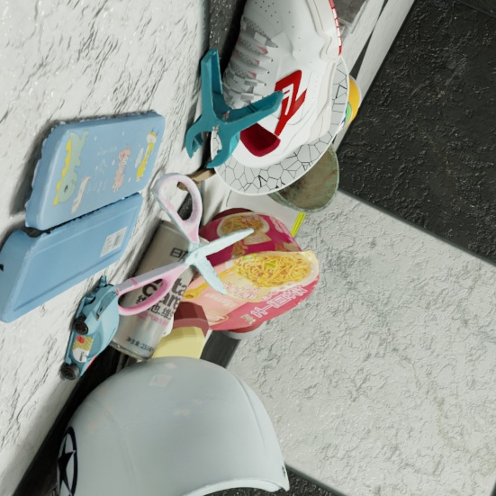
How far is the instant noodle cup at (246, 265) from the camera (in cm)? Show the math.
Edges: (188, 285), (316, 285)
Physical span across the line of sight ≈ 15.8 cm
Span in pixels = 316 - 188 = 128 px
Focal length ≈ 830 px
Depth = focal length * physical span / span in pixels = 830 * 15.8 / 128 = 102.5 cm
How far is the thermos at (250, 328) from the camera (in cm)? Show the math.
Edges: (233, 208), (240, 339)
Physical span across the line of sight ≈ 18.8 cm
Span in pixels = sqrt((240 - 233)^2 + (339 - 208)^2) = 131 px
Depth = focal length * physical span / span in pixels = 830 * 18.8 / 131 = 119.1 cm
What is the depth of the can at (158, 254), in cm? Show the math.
Edges: (181, 232), (122, 353)
Physical span across the line of sight ≈ 13.4 cm
Span in pixels = sqrt((181 - 122)^2 + (353 - 232)^2) = 135 px
Depth = focal length * physical span / span in pixels = 830 * 13.4 / 135 = 82.4 cm
